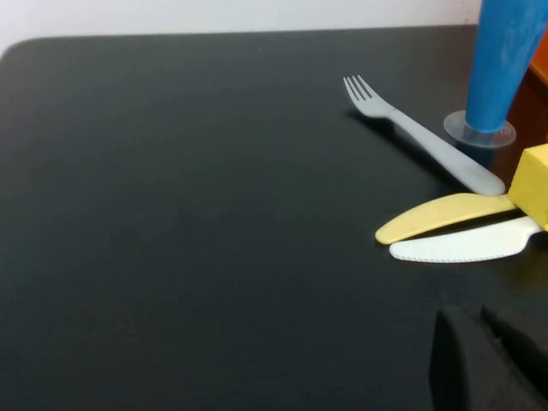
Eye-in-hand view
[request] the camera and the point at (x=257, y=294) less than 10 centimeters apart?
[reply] no
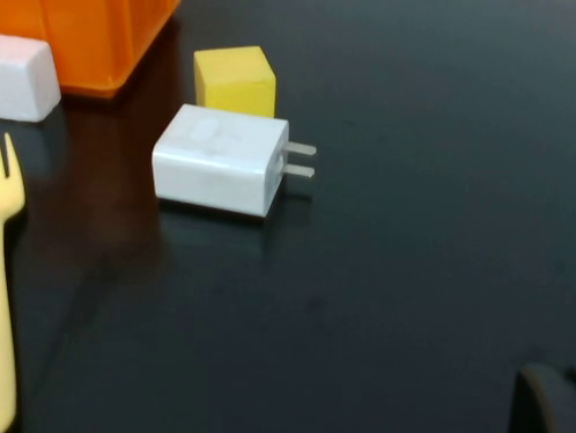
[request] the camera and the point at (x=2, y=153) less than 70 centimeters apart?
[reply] yes
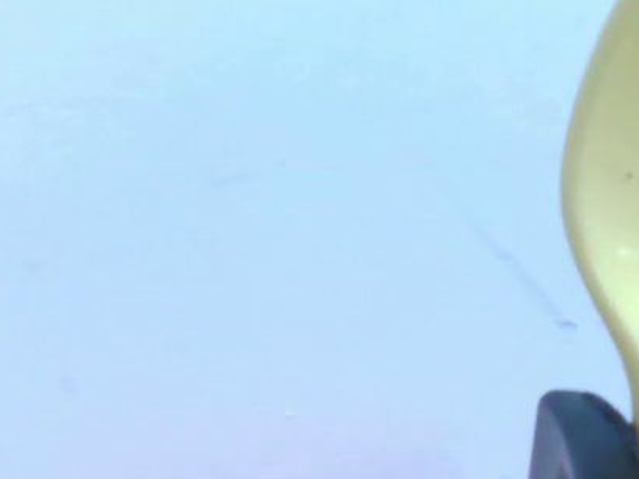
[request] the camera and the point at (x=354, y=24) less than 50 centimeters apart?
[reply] yes
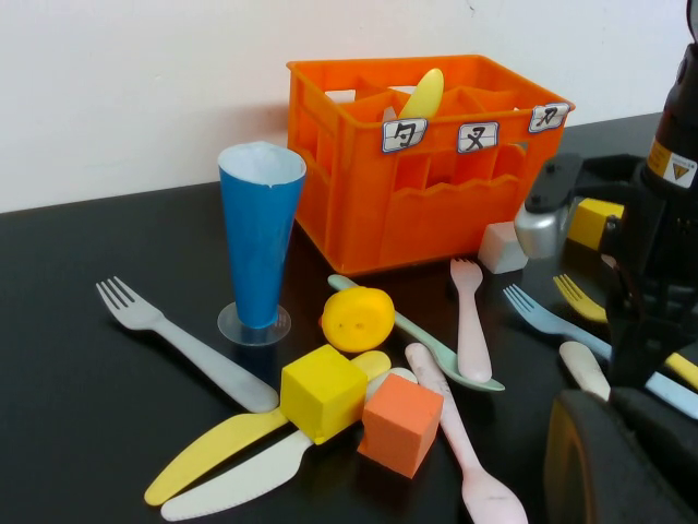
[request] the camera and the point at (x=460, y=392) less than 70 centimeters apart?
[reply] yes
